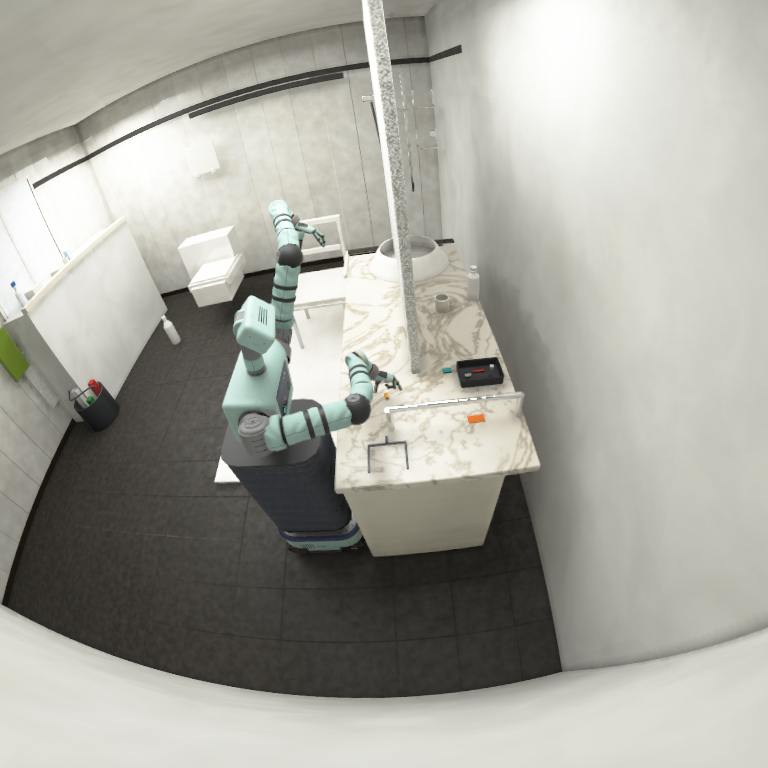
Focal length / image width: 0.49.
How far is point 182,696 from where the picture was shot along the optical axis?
0.675 m

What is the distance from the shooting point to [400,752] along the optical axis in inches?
13.35

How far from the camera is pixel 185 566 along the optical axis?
1897 millimetres

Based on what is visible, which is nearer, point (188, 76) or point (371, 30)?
point (371, 30)

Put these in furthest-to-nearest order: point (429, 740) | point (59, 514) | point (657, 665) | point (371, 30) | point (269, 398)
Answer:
point (59, 514)
point (269, 398)
point (371, 30)
point (657, 665)
point (429, 740)

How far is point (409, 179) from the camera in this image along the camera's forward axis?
3.600 meters

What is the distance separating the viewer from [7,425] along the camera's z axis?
2038mm

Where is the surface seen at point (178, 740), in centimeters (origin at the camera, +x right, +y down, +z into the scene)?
(-26.5, 46.0, 27.1)

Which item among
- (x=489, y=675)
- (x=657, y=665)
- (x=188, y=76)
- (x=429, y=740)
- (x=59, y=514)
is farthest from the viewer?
(x=188, y=76)

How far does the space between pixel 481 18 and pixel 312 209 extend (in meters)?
2.896

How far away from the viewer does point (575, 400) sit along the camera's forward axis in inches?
50.12

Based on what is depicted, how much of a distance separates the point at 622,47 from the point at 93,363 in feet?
13.412

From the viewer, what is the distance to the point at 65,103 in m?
1.574

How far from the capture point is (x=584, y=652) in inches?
43.26

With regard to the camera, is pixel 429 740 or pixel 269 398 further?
pixel 269 398

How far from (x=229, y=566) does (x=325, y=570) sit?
1.951 ft

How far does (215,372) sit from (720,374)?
133.82 inches

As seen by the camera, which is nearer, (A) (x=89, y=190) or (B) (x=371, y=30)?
(B) (x=371, y=30)

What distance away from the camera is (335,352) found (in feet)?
10.035

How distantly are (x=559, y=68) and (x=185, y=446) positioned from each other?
312.0cm

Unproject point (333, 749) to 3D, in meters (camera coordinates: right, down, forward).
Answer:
(-0.074, 0.534, 0.357)

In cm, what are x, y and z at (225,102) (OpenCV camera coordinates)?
(-154.5, -274.4, 269.5)

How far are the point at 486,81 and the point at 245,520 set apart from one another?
9.478 feet
